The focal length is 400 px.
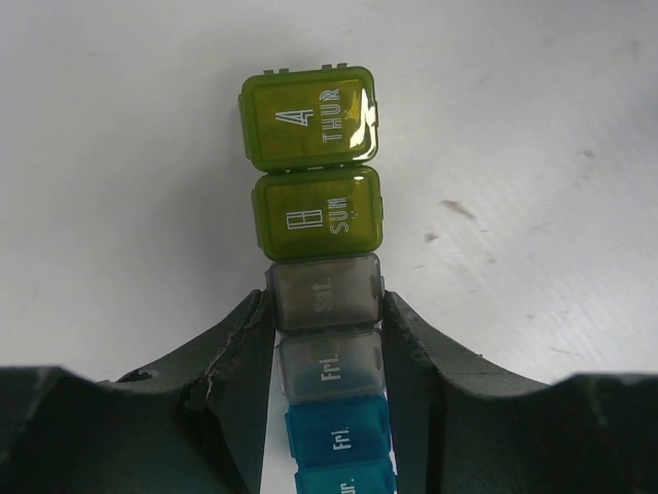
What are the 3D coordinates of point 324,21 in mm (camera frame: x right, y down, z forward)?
(-2, -84, 146)

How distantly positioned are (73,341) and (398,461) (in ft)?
0.474

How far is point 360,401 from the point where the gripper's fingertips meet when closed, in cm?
4.0

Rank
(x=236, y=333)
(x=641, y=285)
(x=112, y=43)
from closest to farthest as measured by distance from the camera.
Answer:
(x=236, y=333), (x=112, y=43), (x=641, y=285)

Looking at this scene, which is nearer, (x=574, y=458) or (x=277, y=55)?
(x=574, y=458)

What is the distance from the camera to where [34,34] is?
0.143 metres

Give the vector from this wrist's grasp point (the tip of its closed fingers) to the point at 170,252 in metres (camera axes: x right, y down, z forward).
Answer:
(-0.065, -0.017, 0.016)

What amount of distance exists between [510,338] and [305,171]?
0.122 metres

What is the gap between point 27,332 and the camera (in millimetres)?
171

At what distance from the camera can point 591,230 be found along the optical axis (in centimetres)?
17.1

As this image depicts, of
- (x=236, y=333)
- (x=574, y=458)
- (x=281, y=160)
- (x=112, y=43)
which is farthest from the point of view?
(x=112, y=43)

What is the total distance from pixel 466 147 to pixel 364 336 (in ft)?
0.276

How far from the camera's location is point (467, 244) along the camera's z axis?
0.557ft

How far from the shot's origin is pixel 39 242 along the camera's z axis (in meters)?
0.161

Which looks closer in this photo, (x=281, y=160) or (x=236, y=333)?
(x=236, y=333)

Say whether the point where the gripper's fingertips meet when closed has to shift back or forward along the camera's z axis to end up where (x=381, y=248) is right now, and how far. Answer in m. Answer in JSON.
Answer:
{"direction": "forward", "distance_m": 0.019}

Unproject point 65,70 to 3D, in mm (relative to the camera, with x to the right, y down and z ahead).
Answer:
(-97, -66, 147)

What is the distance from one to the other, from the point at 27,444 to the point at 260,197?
0.101 metres

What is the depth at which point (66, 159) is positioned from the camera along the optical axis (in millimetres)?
154

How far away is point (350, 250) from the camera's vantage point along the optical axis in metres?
0.136

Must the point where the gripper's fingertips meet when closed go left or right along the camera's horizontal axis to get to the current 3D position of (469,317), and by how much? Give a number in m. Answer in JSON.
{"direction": "right", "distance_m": 0.062}

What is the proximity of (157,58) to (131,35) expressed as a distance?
0.46 inches

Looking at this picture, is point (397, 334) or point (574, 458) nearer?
point (574, 458)

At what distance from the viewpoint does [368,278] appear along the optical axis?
0.139 m

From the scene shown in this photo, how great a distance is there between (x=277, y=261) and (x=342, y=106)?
0.179ft

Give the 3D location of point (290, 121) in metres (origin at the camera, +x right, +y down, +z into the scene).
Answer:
(-0.012, -0.039, 0.121)

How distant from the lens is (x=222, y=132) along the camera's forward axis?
0.154 meters
